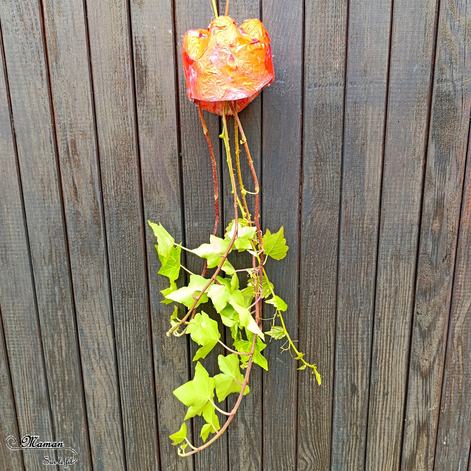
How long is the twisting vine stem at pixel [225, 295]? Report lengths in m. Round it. 0.36
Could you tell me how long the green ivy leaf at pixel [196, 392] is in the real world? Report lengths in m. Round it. 0.06
